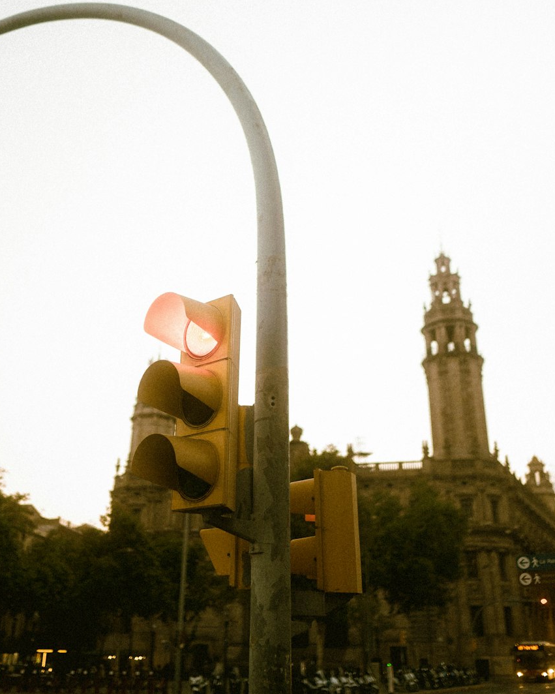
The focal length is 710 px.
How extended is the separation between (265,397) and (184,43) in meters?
2.45

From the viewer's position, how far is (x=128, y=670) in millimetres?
49286

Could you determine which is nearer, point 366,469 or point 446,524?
point 446,524

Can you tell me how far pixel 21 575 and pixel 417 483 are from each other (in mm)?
26808

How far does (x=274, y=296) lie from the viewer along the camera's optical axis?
417 cm

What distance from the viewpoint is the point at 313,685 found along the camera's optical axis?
30.5 m

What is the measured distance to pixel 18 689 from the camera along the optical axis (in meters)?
36.0

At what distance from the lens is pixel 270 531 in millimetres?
3668

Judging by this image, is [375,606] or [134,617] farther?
[134,617]

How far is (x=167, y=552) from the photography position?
51409 mm

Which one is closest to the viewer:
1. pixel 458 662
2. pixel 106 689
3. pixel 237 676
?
pixel 237 676

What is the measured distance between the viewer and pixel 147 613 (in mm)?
46711

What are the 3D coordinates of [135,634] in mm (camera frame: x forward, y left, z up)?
(63647, 12642, -25739)

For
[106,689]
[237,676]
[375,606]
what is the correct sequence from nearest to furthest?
[237,676] < [106,689] < [375,606]

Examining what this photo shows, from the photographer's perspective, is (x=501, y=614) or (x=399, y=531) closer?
(x=399, y=531)

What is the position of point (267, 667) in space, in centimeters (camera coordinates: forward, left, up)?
(340, 5, -153)

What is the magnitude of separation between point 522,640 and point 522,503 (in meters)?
17.0

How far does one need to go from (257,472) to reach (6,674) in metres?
39.2

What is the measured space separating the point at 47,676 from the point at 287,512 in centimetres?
3822

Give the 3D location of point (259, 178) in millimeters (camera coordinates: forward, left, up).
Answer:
(4461, 110, 1052)

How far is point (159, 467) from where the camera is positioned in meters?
3.65

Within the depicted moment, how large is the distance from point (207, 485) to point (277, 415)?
532mm

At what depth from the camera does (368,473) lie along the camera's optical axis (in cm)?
6677
